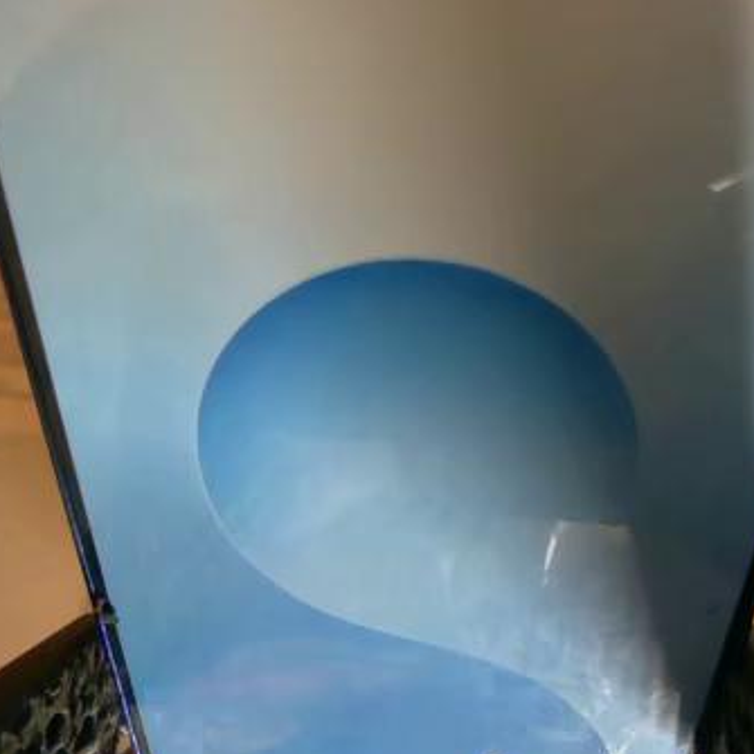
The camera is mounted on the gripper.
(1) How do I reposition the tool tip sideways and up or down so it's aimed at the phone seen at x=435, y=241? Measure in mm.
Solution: right 2, then up 56
